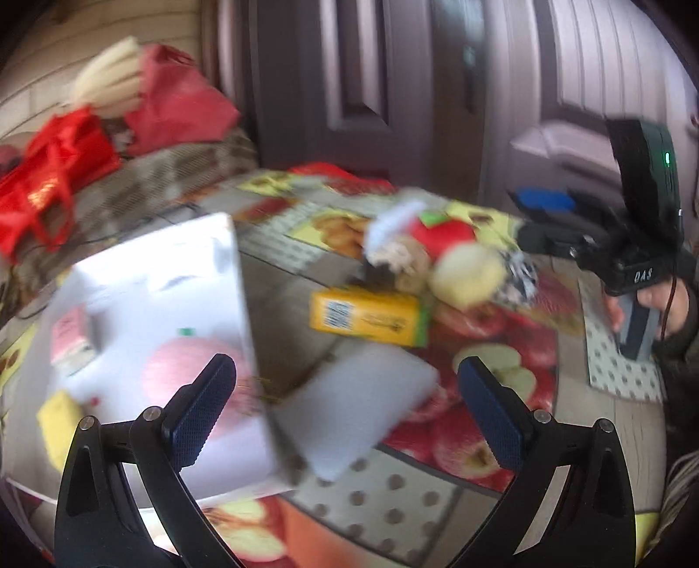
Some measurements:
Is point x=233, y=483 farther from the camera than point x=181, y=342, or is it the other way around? point x=181, y=342
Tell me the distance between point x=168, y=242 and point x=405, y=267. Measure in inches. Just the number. 10.8
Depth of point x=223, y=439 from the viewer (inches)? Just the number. 4.9
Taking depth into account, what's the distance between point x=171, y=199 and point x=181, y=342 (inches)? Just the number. 22.8
